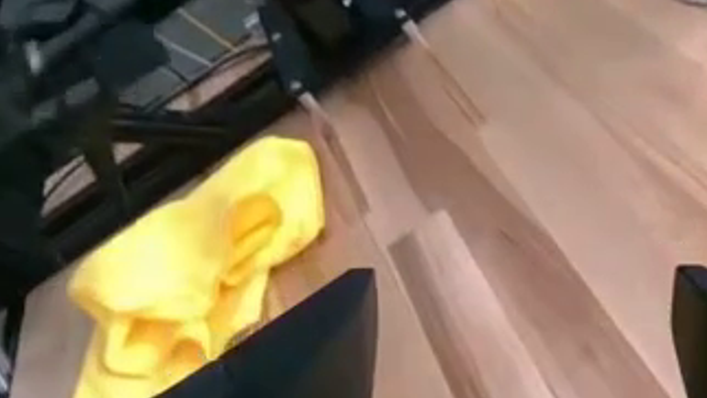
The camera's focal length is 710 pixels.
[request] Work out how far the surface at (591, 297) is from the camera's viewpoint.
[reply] 34.6 cm
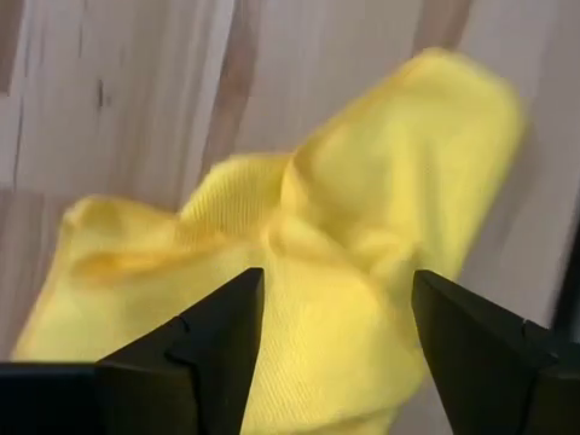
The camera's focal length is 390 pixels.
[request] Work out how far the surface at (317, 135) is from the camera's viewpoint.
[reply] 20.5 cm
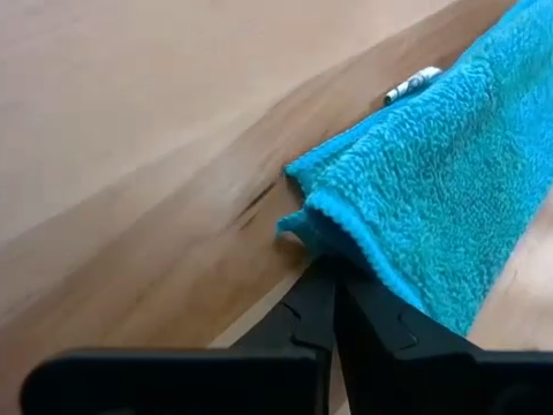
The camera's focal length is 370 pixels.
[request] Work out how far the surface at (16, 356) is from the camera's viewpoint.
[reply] 7.8 cm
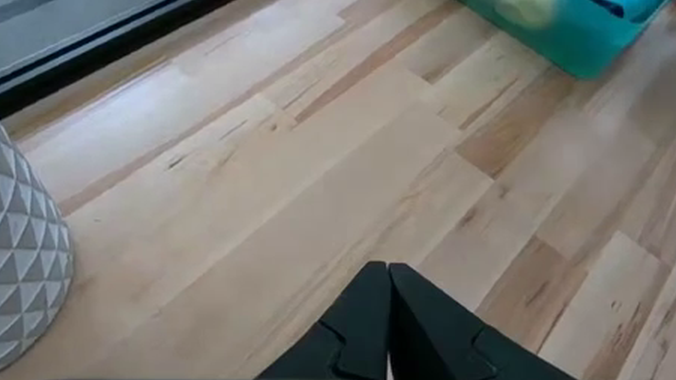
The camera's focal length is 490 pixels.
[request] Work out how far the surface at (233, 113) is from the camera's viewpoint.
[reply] 37.1 cm
